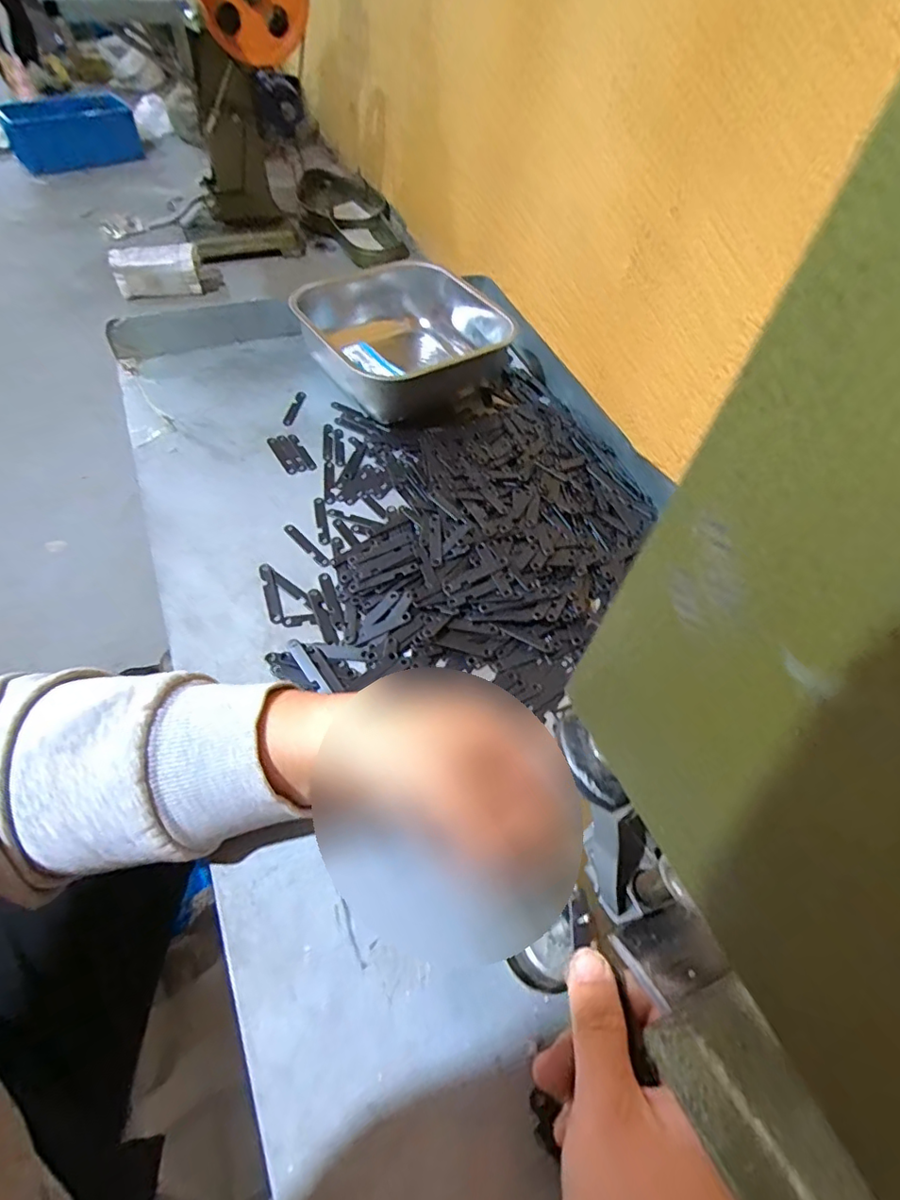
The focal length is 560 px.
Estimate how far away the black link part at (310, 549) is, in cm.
43.4
